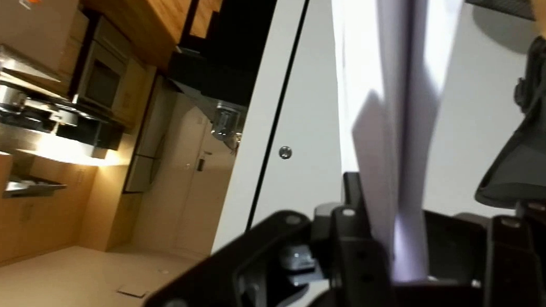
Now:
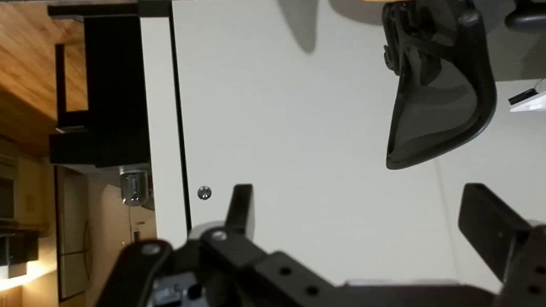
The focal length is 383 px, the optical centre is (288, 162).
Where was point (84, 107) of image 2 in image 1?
[202, 35]
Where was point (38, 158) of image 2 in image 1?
[144, 64]
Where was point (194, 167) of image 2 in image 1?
[284, 126]
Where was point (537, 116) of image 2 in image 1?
out of view
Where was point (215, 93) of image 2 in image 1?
[328, 64]
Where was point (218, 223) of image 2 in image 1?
[287, 185]
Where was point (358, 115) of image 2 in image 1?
[458, 134]
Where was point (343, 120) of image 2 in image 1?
[441, 133]
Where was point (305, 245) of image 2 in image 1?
hidden
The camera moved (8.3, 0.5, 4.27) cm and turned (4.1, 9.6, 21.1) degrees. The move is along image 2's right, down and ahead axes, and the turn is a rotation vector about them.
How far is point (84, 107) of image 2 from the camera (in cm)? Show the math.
Match in image 1: (202, 35)
Lens distortion: small
With the camera's turn undone = (202, 35) rotated by (-4.1, -9.6, -21.1) degrees = (97, 110)
Shift in x = 97 − 84 = 13 px
Pixels from centre = 97 − 288 = -191 px
Depth = (focal length × move right − pixels from centre × move ahead) / shift = (383 × 8.3 − (-191) × 4.27) / 13 = (3178.9 − (-815.57)) / 13 = 3994.47 / 13 = 307.3 cm
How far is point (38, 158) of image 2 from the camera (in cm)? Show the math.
Match in image 1: (144, 64)
Lens distortion: small
With the camera's turn undone = (144, 64) rotated by (-4.1, -9.6, -21.1) degrees = (45, 160)
Shift in x = 45 − 38 = 7 px, too small to triangulate
Estimated depth ≈ 500.7 cm
